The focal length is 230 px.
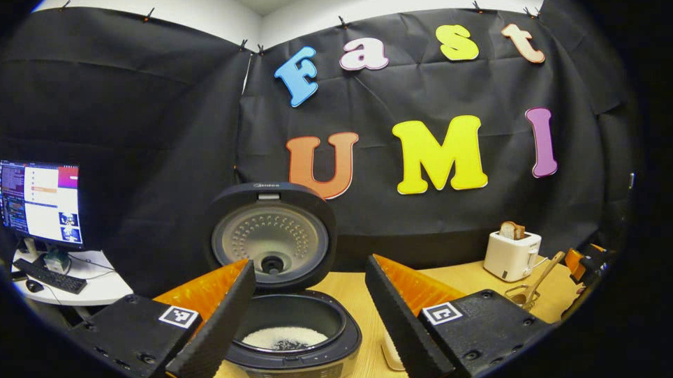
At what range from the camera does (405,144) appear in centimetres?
72.9

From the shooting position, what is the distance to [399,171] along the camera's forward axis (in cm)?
75.1

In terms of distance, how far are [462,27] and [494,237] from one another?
921 mm

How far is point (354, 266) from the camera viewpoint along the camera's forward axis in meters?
0.82

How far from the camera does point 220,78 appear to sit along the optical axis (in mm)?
854

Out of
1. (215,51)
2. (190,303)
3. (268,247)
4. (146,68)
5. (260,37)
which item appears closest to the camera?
(190,303)

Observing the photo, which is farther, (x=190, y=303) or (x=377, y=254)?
(x=377, y=254)

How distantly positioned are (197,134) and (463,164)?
106.6 centimetres

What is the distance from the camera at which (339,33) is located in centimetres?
82.2

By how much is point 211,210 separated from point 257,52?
3.925 ft

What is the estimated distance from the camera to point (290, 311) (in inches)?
14.28

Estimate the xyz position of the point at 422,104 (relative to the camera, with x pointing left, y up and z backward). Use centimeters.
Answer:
(-31.5, 33.0, -69.2)

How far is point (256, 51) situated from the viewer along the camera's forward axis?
992 mm

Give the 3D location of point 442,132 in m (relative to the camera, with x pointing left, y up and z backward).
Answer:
(-0.367, 0.205, -0.671)

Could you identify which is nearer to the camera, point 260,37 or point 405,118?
point 405,118

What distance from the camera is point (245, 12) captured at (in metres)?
1.17

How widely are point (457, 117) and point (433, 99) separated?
0.11 m
